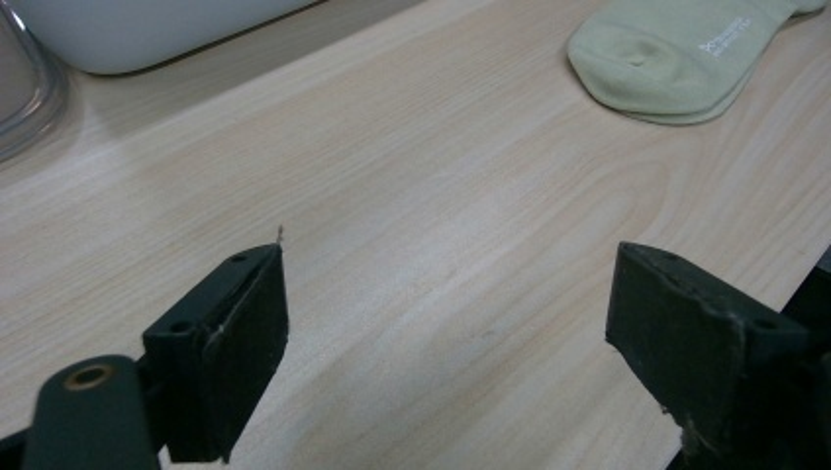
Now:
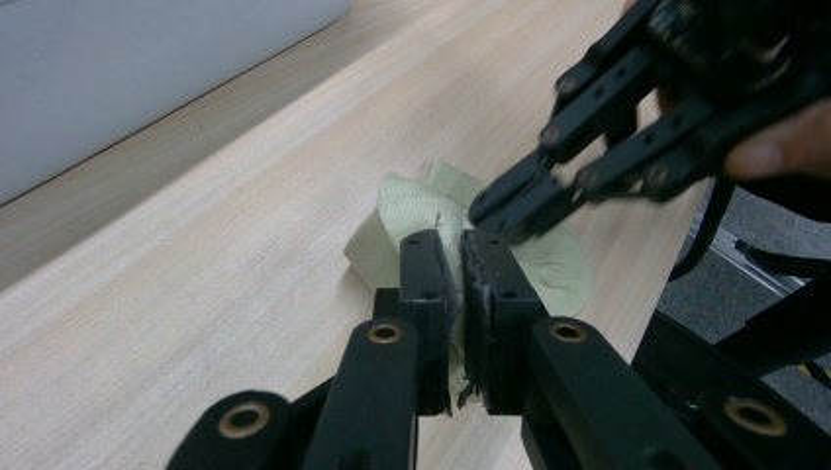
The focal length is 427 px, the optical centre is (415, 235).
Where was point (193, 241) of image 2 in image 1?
[379, 69]
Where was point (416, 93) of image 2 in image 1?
out of view
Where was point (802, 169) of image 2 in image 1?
out of view
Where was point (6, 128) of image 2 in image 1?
out of view
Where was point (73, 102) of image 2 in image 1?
out of view
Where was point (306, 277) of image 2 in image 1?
[477, 102]
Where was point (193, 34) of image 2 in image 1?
out of view
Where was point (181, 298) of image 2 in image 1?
[369, 105]
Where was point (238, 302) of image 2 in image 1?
[416, 113]
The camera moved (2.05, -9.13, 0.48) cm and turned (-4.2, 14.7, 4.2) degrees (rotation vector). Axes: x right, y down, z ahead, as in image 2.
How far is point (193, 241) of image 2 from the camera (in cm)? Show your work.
In image 1: (379, 69)
Lens distortion: small
With the camera's turn undone = (379, 69) rotated by (4.2, -14.7, -4.2) degrees = (246, 28)
Disparity in y = 28 − 241 = -213 px
Pixels from centre = 28 − 235 = -207 px
Depth = (focal length × move down − pixels from centre × move ahead) ÷ disparity = (427 × (-9.13) − (-207) × 0.48) ÷ (-213) = (-3898.51 − (-99.36)) ÷ (-213) = -3799.15 ÷ (-213) = 17.8 cm
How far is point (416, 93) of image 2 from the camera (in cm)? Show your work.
In image 1: out of view, so can't triangulate
Depth by eye ≈ 25.1 cm
